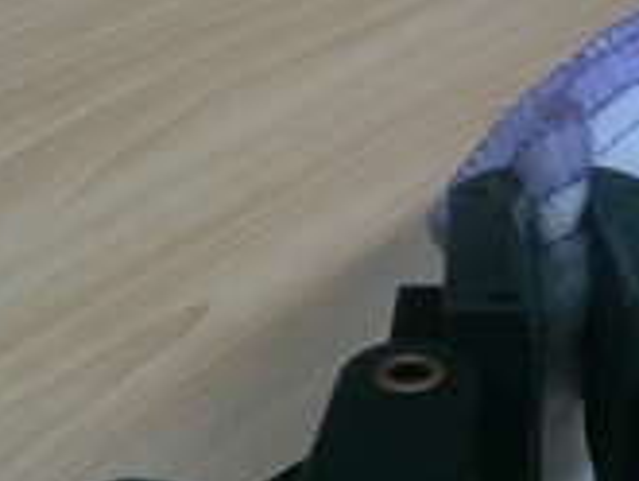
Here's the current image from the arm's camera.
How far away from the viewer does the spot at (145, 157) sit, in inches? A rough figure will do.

Looks like 9 inches.

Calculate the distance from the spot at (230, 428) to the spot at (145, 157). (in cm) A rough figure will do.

I'd say 8 centimetres.

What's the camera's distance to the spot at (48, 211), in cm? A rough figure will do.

That's 22 centimetres.

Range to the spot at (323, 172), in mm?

Maybe 221 millimetres.

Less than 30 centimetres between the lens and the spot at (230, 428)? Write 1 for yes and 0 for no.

1

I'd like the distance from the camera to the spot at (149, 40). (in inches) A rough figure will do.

10 inches or so.

